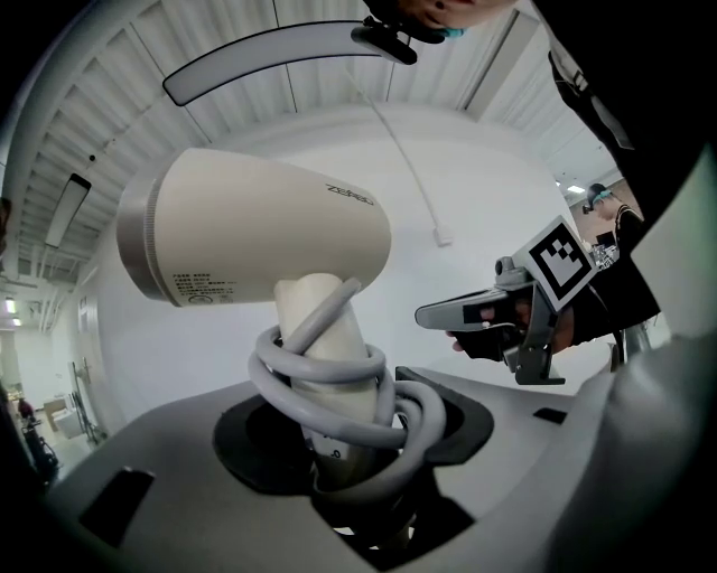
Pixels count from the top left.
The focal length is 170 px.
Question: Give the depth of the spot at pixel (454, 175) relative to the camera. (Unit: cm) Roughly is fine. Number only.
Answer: 76

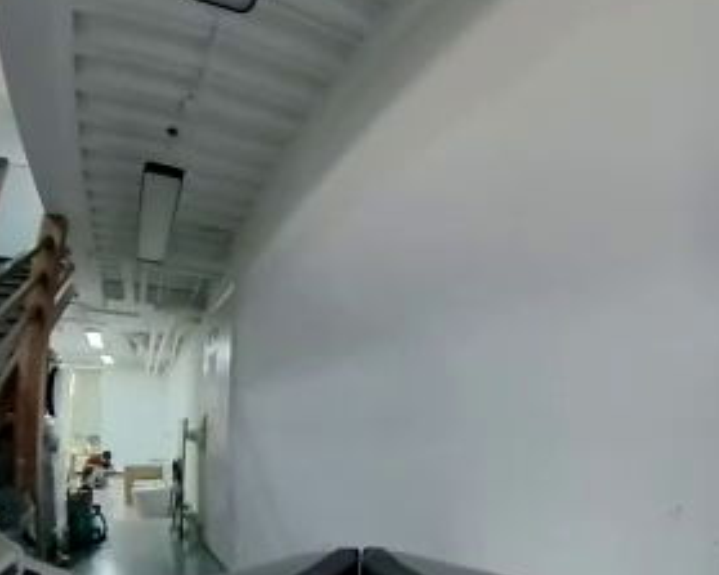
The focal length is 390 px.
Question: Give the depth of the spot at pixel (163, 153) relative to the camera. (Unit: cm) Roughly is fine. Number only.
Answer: 200

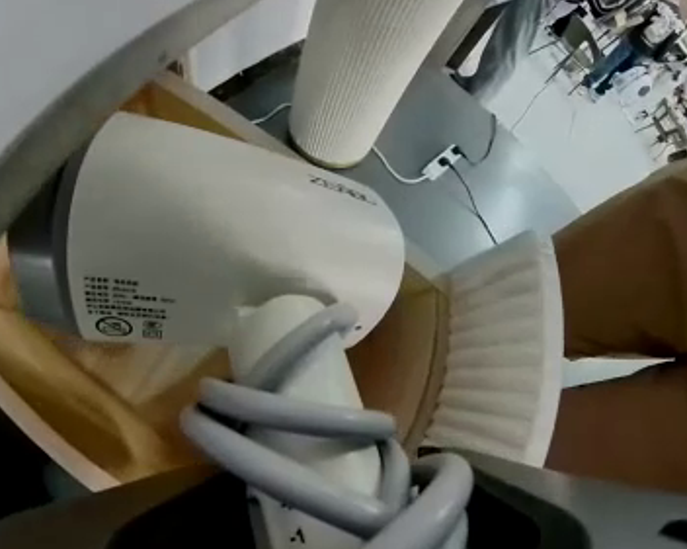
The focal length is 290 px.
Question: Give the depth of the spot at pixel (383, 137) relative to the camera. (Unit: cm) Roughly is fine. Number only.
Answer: 89

